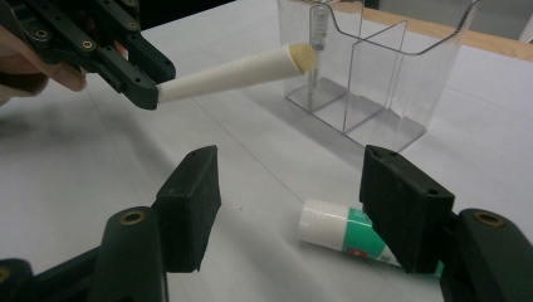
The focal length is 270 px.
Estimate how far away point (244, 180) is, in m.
0.209
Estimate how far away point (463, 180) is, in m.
0.188
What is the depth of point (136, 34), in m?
0.186
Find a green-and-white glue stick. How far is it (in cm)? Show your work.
Location: (336, 224)
Endpoints: (347, 251), (358, 210)
Apparent size = sqrt((358 - 347)^2 + (251 - 210)^2) = 42 px
True size ≈ 2.3 cm
Distance = focal length * true size / apparent size = 270 * 2.3 / 42 = 14.8 cm
